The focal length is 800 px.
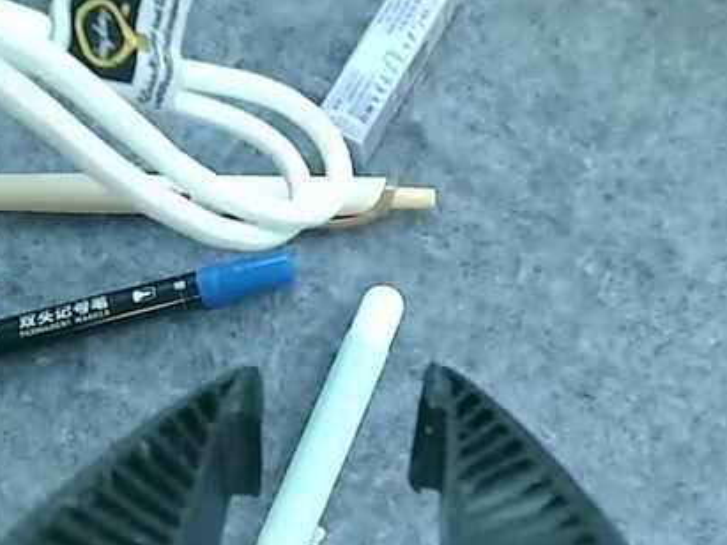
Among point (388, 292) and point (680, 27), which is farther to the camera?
point (680, 27)

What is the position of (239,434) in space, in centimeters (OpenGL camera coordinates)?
(-1.8, -2.4, -11.8)

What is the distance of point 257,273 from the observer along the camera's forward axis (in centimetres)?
20.9

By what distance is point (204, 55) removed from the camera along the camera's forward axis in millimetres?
231

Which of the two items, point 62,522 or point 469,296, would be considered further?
point 469,296

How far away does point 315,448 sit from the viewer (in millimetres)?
199

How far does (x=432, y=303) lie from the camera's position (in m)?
0.21

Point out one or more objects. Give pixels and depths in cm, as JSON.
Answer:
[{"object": "white pen", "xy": [328, 425], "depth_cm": 20.0}]

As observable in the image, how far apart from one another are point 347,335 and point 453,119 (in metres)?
0.07

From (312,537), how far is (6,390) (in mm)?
91

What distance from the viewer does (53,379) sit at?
0.21 m

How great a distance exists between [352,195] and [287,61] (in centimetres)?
4.9

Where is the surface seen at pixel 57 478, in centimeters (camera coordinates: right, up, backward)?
(-8.0, -5.4, -20.6)

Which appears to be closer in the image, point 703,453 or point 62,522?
point 62,522

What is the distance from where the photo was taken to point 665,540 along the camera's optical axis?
0.663 feet

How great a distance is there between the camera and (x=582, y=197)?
0.725 feet

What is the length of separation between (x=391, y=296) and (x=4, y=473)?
111mm

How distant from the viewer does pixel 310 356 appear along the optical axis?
212 millimetres
